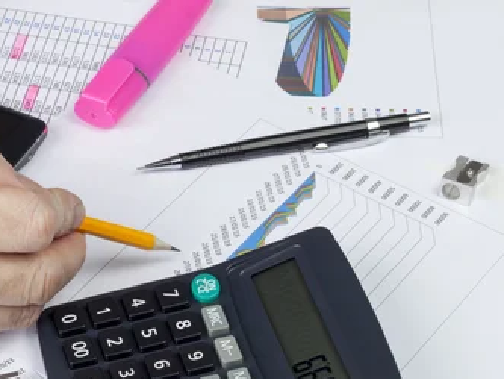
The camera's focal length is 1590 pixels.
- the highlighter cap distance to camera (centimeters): 74
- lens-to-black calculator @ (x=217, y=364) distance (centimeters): 63
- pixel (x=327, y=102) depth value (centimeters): 75
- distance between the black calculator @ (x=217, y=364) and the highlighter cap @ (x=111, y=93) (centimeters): 17
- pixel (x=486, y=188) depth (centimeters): 71
